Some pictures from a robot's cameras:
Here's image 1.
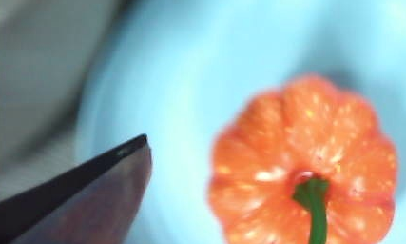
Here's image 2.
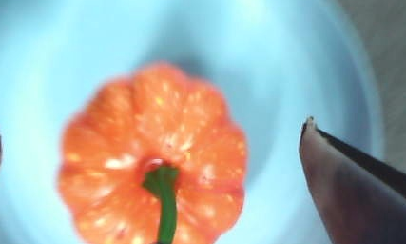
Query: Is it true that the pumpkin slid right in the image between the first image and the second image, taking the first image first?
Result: no
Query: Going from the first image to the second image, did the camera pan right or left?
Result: right
